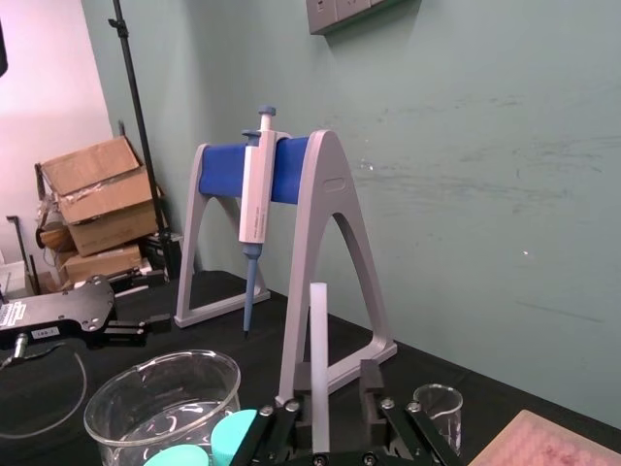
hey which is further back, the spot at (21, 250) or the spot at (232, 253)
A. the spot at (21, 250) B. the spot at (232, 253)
A
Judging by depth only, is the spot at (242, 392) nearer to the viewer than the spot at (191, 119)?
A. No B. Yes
B
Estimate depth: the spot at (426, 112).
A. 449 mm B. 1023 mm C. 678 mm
C
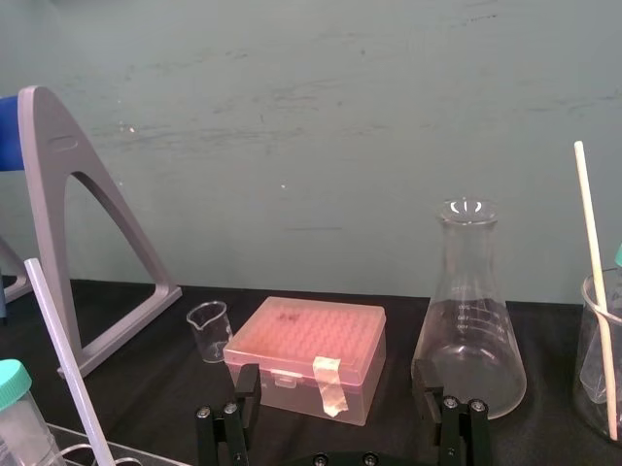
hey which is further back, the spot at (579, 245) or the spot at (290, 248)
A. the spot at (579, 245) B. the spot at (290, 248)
B
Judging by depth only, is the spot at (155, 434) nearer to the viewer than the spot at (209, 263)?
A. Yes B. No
A
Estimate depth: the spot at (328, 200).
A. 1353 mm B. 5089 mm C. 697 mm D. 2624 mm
C
